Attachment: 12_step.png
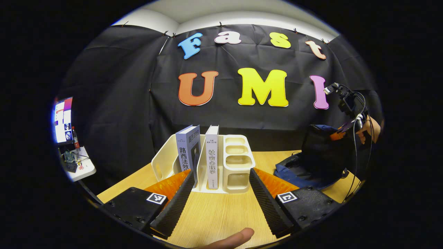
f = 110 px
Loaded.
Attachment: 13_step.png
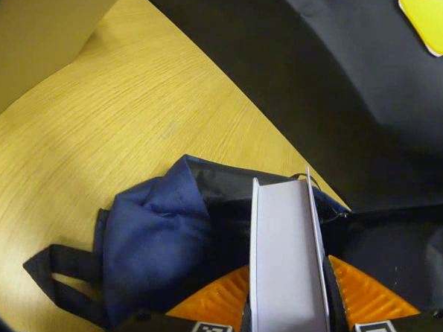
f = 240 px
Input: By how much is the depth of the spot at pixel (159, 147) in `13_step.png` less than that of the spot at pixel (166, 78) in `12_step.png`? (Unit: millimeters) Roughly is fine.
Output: 477 mm
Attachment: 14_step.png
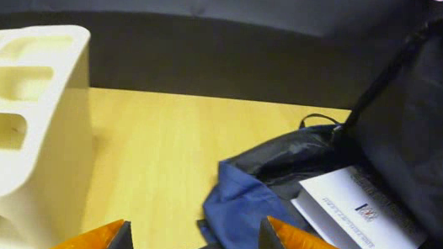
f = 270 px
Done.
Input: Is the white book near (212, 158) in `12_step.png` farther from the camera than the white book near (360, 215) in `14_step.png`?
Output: yep
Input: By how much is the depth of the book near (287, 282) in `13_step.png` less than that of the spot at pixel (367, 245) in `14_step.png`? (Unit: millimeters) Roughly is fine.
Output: 97 mm
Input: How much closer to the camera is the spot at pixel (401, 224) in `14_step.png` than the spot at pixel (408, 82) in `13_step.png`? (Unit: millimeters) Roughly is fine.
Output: 66 mm
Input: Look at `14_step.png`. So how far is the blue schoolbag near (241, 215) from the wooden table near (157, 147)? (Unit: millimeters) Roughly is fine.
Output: 174 mm
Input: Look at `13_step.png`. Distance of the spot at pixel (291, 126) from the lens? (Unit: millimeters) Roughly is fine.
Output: 452 mm
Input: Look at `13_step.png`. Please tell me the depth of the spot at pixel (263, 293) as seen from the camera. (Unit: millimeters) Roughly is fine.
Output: 99 mm
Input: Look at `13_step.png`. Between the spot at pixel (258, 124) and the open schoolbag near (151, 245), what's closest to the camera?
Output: the open schoolbag near (151, 245)
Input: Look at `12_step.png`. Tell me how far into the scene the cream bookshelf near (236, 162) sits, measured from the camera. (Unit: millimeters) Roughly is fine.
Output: 353 mm
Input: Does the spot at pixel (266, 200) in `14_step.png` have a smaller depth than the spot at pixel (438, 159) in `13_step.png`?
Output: yep
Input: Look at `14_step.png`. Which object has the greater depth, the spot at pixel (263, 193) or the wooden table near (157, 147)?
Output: the wooden table near (157, 147)
